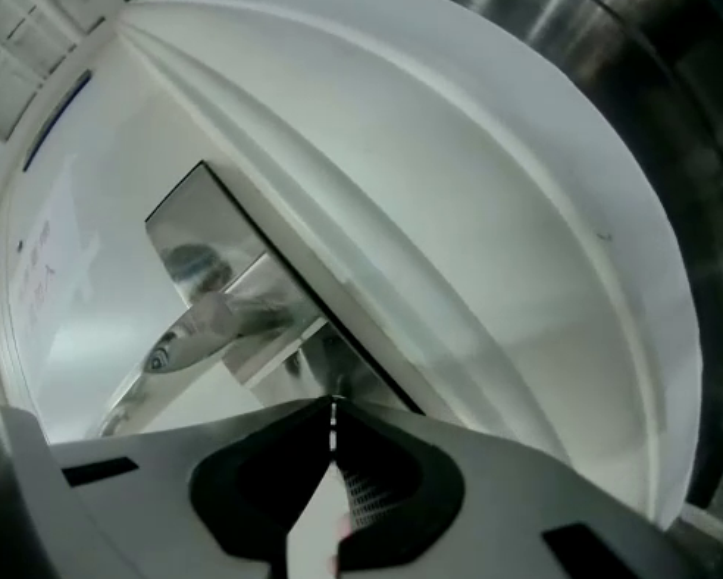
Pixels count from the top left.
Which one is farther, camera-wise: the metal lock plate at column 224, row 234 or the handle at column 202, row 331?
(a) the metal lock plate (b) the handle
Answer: a
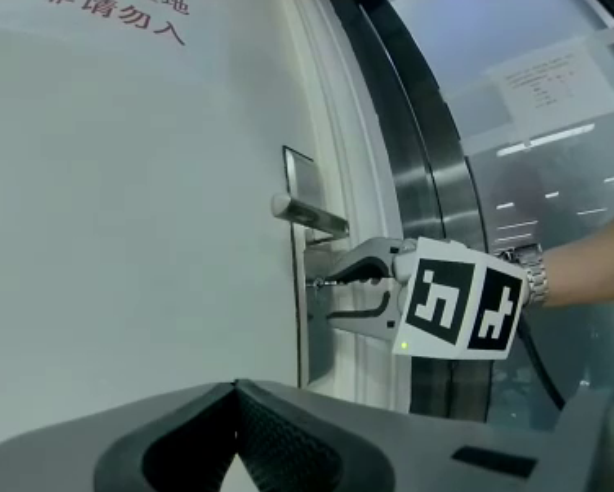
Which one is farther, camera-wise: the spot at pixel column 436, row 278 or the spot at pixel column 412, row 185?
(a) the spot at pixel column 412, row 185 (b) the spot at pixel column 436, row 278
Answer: a
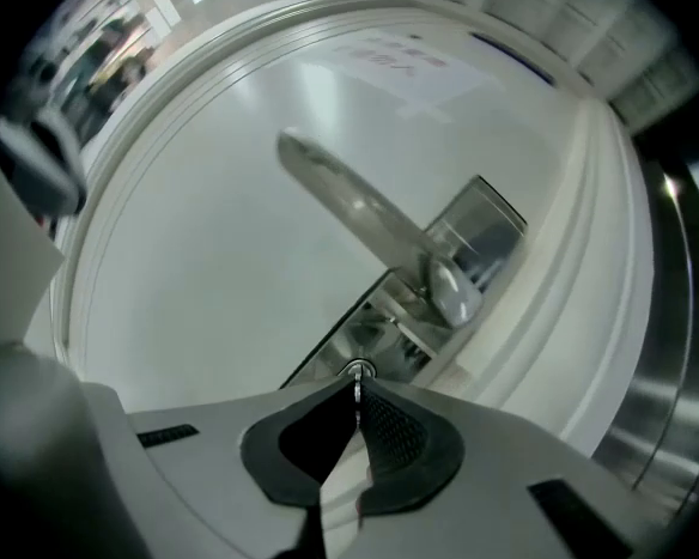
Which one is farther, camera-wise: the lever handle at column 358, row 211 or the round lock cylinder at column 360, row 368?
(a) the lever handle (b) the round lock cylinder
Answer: b
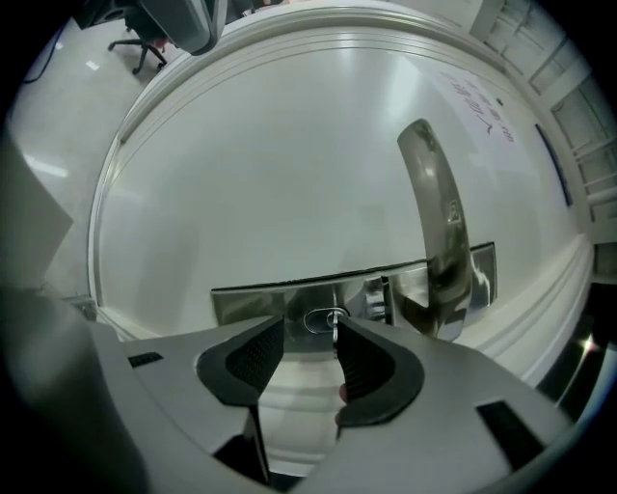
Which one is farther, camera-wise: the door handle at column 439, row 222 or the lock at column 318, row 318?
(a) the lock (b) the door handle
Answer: a
